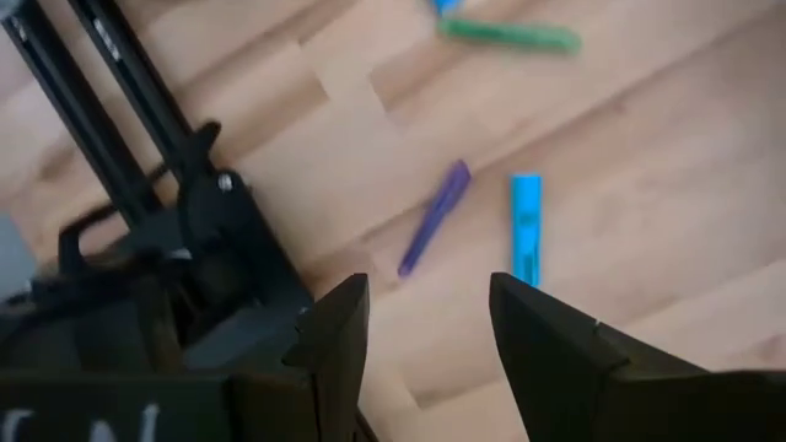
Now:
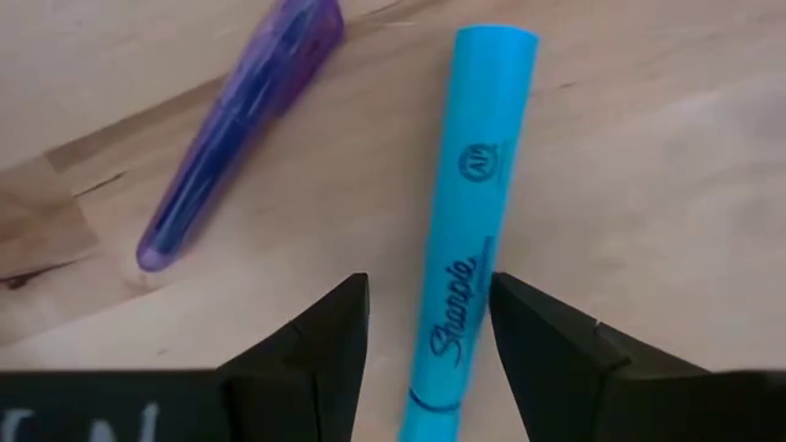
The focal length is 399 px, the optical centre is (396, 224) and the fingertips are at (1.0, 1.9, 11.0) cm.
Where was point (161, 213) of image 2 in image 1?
[406, 256]
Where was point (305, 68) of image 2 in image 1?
[457, 193]
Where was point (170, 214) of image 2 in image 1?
[409, 256]
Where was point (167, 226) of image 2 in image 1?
[409, 261]
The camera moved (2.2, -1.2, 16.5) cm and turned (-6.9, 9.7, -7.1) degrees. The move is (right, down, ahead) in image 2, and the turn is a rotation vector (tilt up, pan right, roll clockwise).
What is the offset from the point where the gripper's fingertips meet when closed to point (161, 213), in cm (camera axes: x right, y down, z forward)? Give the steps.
Match in image 1: (406, 256)
Lens distortion: small
Without the rotation = (406, 256) rotated by (6.9, -9.7, 7.1) degrees = (337, 205)
Shift in x = 337 − 161 = 176 px
Pixels from centre = 337 − 396 = -59 px
Depth = (focal length × move right − pixels from centre × move ahead) ÷ shift = (399 × 2.2 − (-59) × 16.5) ÷ 176 = (877.8 − (-973.5)) ÷ 176 = 1851.3 ÷ 176 = 10.5 cm
Right of the camera = (x − centre x) × depth ÷ focal length = (161 − 396) × 10.5 ÷ 399 = -6.2 cm
Down from the camera = (y − centre y) × depth ÷ focal length = (213 − 224) × 10.5 ÷ 399 = -0.3 cm
Offset = (right, down, depth) − fingertips = (-6.2, -0.3, 10.5) − (1.0, 1.9, 11.0) = (-7.2, -2.2, -0.5) cm
Would the fingertips close on that exact spot? no
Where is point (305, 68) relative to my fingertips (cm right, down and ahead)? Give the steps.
Match in image 1: (457, 193)
Lens distortion: small
Without the rotation = (457, 193) rotated by (6.9, -9.7, 7.1) degrees = (396, 148)
Shift in x = 396 − 305 = 91 px
Pixels from centre = 396 − 396 = 0 px
Depth = (focal length × move right − pixels from centre × move ahead) ÷ shift = (399 × 2.2 − 0 × 16.5) ÷ 91 = (877.8 − 0) ÷ 91 = 877.8 ÷ 91 = 9.6 cm
Right of the camera = (x − centre x) × depth ÷ focal length = (305 − 396) × 9.6 ÷ 399 = -2.2 cm
Down from the camera = (y − centre y) × depth ÷ focal length = (68 − 224) × 9.6 ÷ 399 = -3.8 cm
Offset = (right, down, depth) − fingertips = (-2.2, -3.8, 9.6) − (1.0, 1.9, 11.0) = (-3.2, -5.7, -1.4) cm
Would the fingertips close on that exact spot? no
